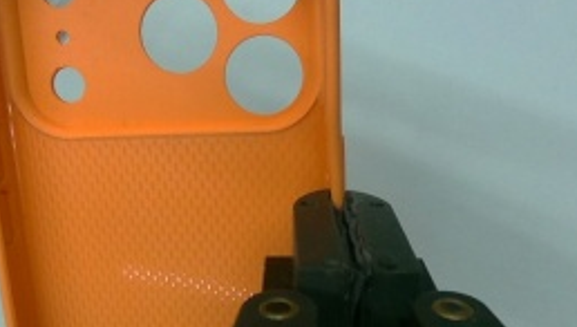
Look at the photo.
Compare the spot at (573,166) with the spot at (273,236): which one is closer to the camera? the spot at (273,236)
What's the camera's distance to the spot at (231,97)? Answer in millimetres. 92 millimetres
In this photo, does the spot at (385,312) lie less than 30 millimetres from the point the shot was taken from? nope
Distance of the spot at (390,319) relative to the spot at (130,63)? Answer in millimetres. 64 millimetres
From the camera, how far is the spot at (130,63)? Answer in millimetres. 92 millimetres
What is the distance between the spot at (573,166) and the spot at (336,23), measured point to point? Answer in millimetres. 161 millimetres
